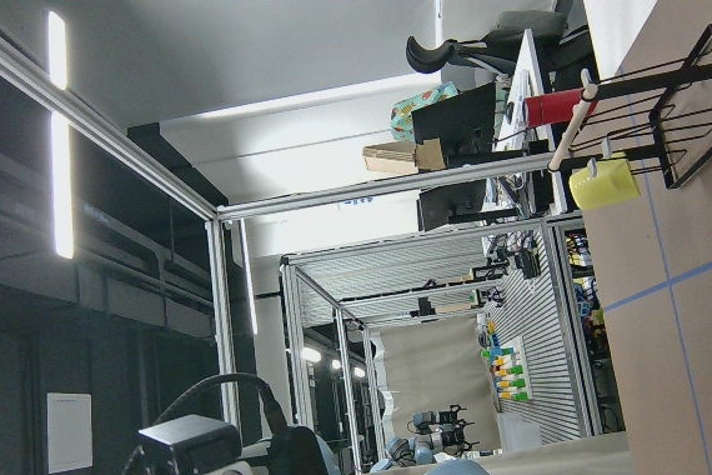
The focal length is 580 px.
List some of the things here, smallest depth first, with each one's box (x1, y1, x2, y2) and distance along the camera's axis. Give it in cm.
1. yellow mug: [568, 158, 641, 210]; 82.1 cm
2. red mug: [523, 89, 597, 128]; 126.2 cm
3. black computer monitor: [412, 82, 496, 159]; 219.3 cm

